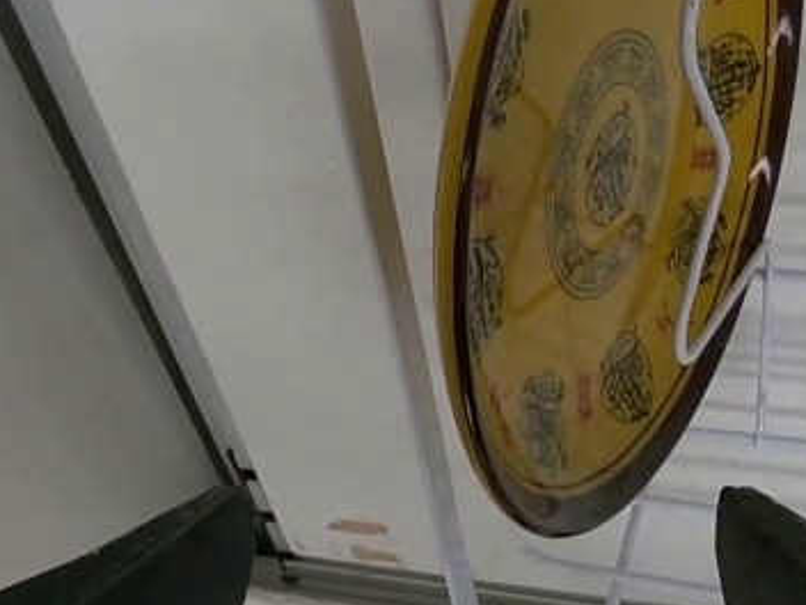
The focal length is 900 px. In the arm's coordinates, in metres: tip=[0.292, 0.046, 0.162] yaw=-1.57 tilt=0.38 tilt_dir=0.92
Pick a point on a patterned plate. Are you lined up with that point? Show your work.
Patterned plate: pixel (580, 152)
Going straight down, the gripper lands at: (512, 434)
Gap right in the picture: about 0.001 m
Gap up in the picture: about 0.038 m
Picture right, in the arm's axes = (cos(yaw), sin(yaw)) = (cos(-1.57), sin(-1.57)) = (0.001, -1.000)
Picture up, in the arm's axes = (-sin(yaw), cos(yaw)) = (1.000, 0.001)
Move = gap right * picture right + gap up * picture up = 0.001 * (0.001, -1.000) + 0.038 * (1.000, 0.001) = (0.038, -0.001) m
Goal = tip + move = (0.292, 0.046) + (0.038, -0.001) = (0.330, 0.045) m
Length of the move = sqrt(0.038^2 + (-0.001)^2) = 0.038 m
Lined up (within 0.02 m)? 0.038 >= 0.02, so no
